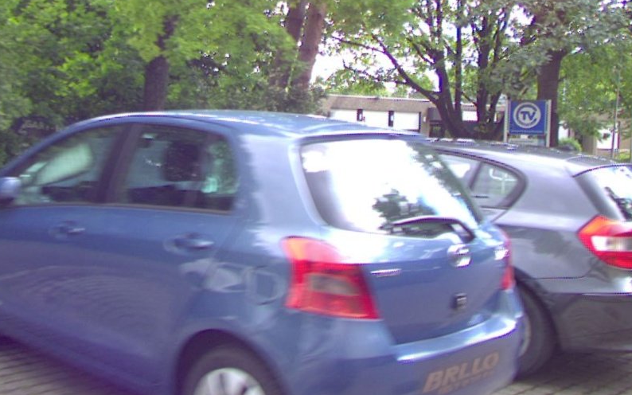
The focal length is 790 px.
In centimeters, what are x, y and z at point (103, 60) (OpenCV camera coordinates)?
(-425, -264, 1538)

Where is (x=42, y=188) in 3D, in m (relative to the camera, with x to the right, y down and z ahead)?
(-1.51, -0.04, 4.21)

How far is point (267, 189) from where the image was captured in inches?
128

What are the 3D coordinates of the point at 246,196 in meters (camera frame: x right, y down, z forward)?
(-0.29, 0.00, 3.24)

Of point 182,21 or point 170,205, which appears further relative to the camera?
point 182,21

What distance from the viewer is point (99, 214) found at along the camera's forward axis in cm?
371

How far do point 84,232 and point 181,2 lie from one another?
26.3 feet

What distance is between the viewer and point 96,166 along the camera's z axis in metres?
3.94

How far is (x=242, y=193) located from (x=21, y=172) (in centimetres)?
173

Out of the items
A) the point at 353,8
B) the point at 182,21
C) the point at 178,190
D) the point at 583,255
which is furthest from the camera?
the point at 353,8

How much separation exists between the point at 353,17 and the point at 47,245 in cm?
883

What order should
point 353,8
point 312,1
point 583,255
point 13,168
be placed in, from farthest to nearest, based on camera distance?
point 312,1 → point 353,8 → point 583,255 → point 13,168

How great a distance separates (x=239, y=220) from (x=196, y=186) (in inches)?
32.4

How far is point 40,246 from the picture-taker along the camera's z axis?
13.1 feet

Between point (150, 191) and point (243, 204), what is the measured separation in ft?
3.33

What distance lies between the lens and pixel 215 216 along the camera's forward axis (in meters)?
3.32

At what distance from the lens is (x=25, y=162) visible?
14.3 ft

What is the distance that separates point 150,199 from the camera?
3.60m

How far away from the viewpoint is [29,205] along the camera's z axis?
4.21 m

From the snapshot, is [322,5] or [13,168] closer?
[13,168]

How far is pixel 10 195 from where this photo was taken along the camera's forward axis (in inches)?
167

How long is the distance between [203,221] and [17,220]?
146 centimetres
